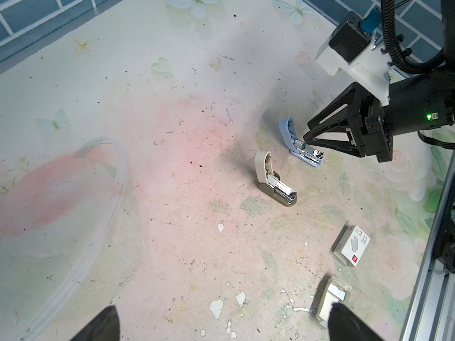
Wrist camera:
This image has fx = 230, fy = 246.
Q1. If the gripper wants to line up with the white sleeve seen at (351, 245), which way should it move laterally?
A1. right

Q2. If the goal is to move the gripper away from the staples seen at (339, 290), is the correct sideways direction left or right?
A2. left

